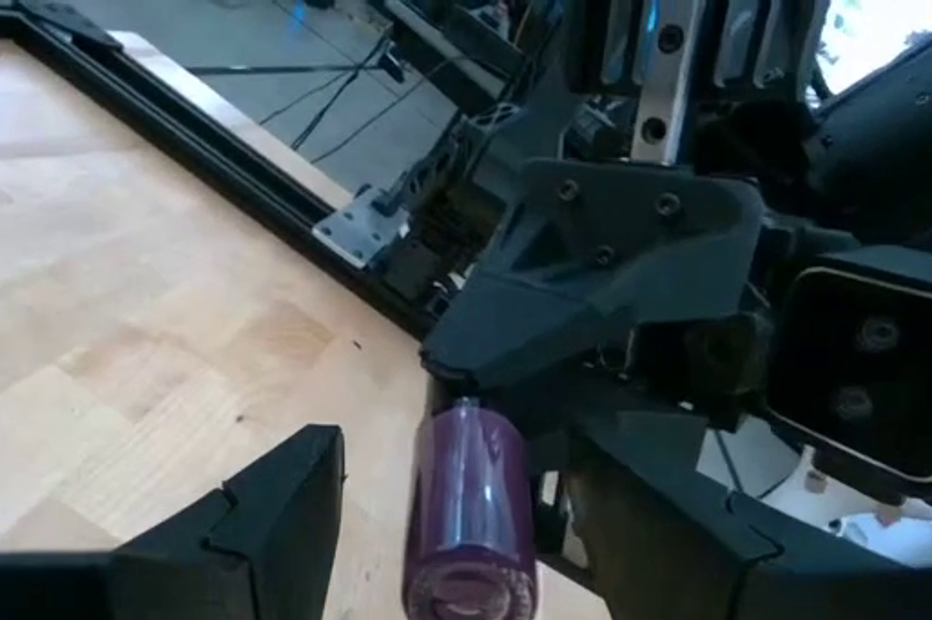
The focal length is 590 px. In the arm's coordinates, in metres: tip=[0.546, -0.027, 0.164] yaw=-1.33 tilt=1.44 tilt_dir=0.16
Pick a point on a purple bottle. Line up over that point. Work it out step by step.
Purple bottle: at (470, 526)
Going straight down, the gripper lands at: (452, 434)
Offset right in the image ≈ -0.005 m (measured in the arm's xy plane; from this camera angle, the point appears right of the landing spot)
Offset up in the image ≈ -0.031 m
Image right, in the arm's axes = (cos(yaw), sin(yaw)) = (cos(-1.33), sin(-1.33)) = (0.238, -0.971)
Image up, in the arm's axes = (-sin(yaw), cos(yaw)) = (0.971, 0.238)
Move = offset right * image right + offset up * image up = -0.005 * (0.238, -0.971) + (-0.031) * (0.971, 0.238) = (-0.031, -0.003) m
Goal = tip + move = (0.546, -0.027) + (-0.031, -0.003) = (0.515, -0.030) m
Length of the move = sqrt((-0.031)^2 + (-0.003)^2) = 0.031 m
Lined up already (within 0.02 m)? 0.031 >= 0.02, so no
